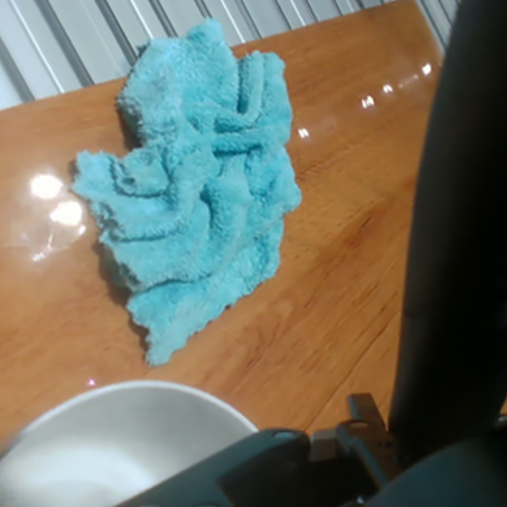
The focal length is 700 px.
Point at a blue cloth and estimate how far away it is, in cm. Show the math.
Pixel: (192, 199)
Opposite edges: (146, 52), (249, 290)
Apparent size = sqrt((249 - 146)**2 + (290 - 52)**2) = 259 px
Real size ~ 16.8 cm
Depth = focal length * real size / apparent size = 700 * 16.8 / 259 = 45.4 cm
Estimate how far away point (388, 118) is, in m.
0.669
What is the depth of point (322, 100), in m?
0.603
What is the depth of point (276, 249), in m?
0.478
